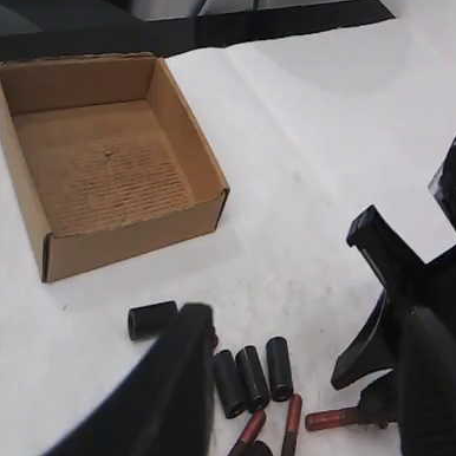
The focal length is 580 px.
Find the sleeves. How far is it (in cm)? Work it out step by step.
Pixel: (248, 380)
Edges: (244, 348), (261, 407)
Size in pixels = sqrt((261 - 244)^2 + (407 - 348)^2) = 61 px
Actual size: about 3.5 cm
Distance from the camera = focal length * actual size / size in pixels = 580 * 3.5 / 61 = 33.3 cm
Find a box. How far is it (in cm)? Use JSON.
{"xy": [101, 161], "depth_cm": 42.6}
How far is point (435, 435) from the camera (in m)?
0.10
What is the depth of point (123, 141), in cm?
44.5
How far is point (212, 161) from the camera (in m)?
0.41
